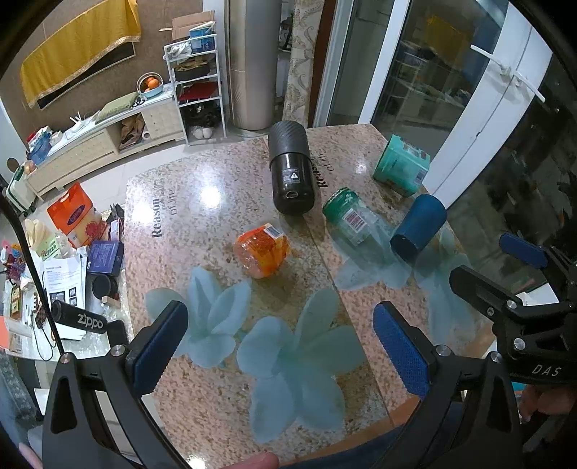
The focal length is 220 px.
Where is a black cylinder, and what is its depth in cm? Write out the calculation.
Position in the image: (289, 153)
Opposite edges: (270, 170), (311, 165)
Span in pixels = √((311 - 270)² + (170 - 165)²) = 41 px
Actual span ≈ 6.8 cm
Distance = focal length × actual span / span in pixels = 220 × 6.8 / 41 = 36.5 cm
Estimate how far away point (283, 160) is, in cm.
34.4
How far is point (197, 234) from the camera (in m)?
0.350
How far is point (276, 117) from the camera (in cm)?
162.5
